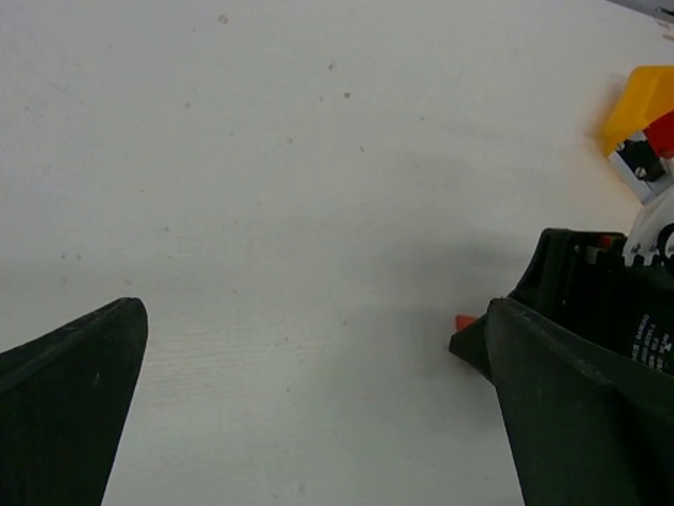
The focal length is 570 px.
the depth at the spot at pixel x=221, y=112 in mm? 395 millimeters
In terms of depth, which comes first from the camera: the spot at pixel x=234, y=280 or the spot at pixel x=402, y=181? The spot at pixel x=234, y=280
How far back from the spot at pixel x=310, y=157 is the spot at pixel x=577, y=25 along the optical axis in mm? 222 millimeters
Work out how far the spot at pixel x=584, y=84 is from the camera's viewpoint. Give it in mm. 606 millimeters
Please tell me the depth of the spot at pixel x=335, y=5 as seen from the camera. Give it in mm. 478 millimeters
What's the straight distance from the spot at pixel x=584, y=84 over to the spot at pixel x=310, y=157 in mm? 364 millimeters
